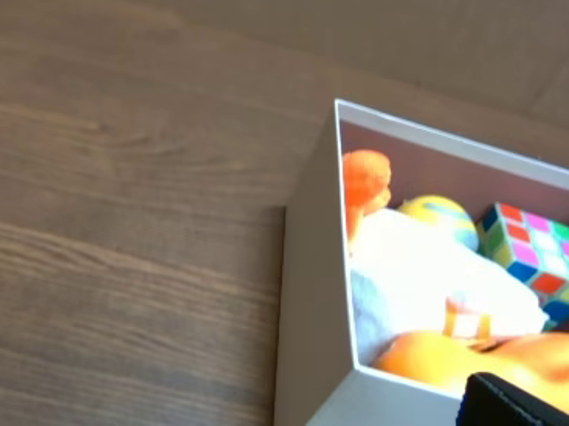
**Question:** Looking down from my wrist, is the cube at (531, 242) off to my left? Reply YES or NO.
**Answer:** NO.

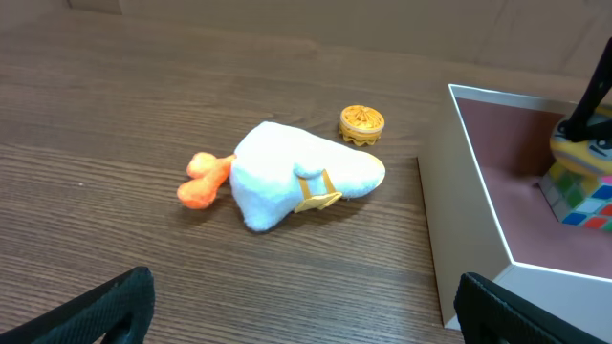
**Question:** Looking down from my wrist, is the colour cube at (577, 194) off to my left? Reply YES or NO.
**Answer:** NO.

